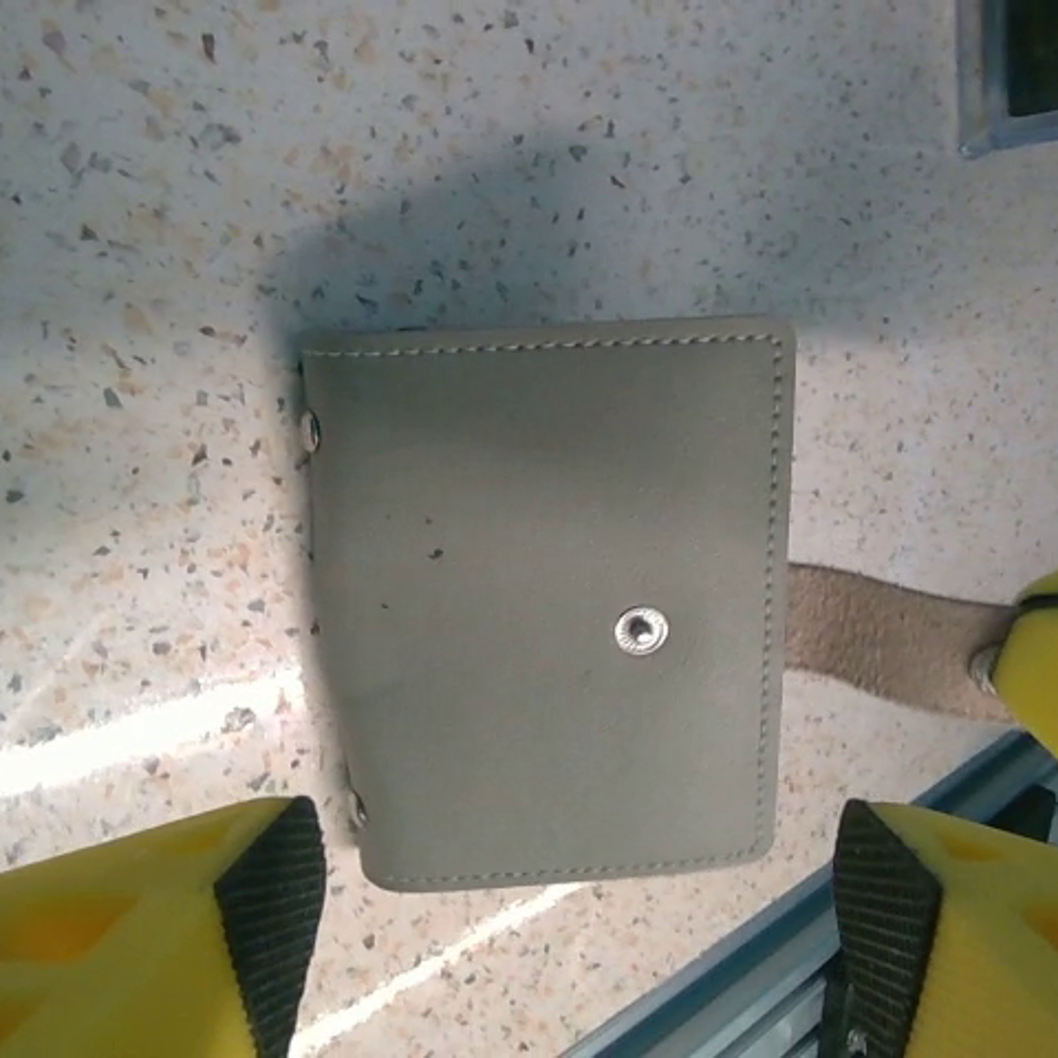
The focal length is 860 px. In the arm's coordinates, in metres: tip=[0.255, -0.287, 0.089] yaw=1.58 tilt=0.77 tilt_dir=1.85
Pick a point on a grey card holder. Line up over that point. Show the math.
Grey card holder: pixel (549, 505)
Spot straight below the gripper: (270, 629)
Error right in the image ≈ 0.035 m
Error up in the image ≈ 0.022 m
Image right, in the arm's axes = (cos(yaw), sin(yaw)) = (cos(1.58), sin(1.58)) = (-0.009, 1.000)
Image up, in the arm's axes = (-sin(yaw), cos(yaw)) = (-1.000, -0.009)
Move = error right × image right + error up × image up = 0.035 × (-0.009, 1.000) + 0.022 × (-1.000, -0.009) = (-0.022, 0.035) m
Goal = tip + move = (0.255, -0.287) + (-0.022, 0.035) = (0.233, -0.252) m
Length of the move = √((-0.022)² + 0.035²) = 0.041 m
Lined up before moving (within 0.02 m)? 0.041 ≥ 0.02, so no
